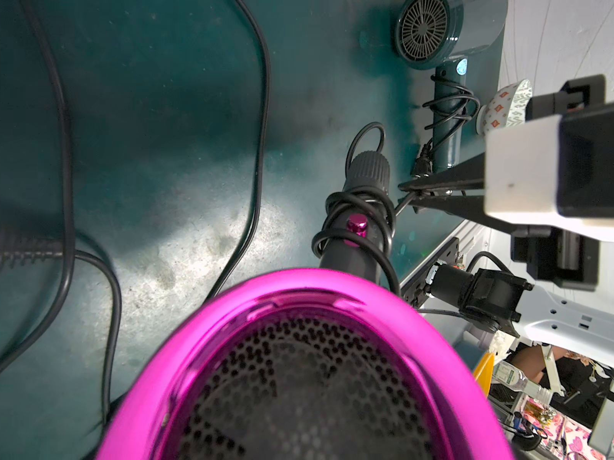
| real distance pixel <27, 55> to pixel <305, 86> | 179 millimeters |
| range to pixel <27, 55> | 127 millimeters |
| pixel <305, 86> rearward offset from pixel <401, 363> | 163 millimeters |
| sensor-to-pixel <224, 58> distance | 183 millimeters |
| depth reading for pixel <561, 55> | 453 millimeters |
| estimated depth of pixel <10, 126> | 130 millimeters |
